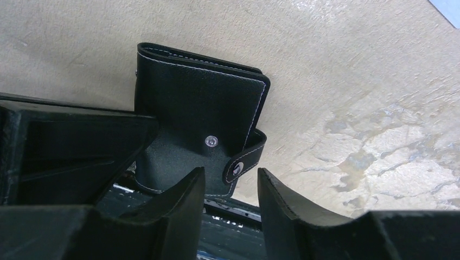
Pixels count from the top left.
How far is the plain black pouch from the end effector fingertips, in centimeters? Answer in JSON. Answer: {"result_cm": 5.4}
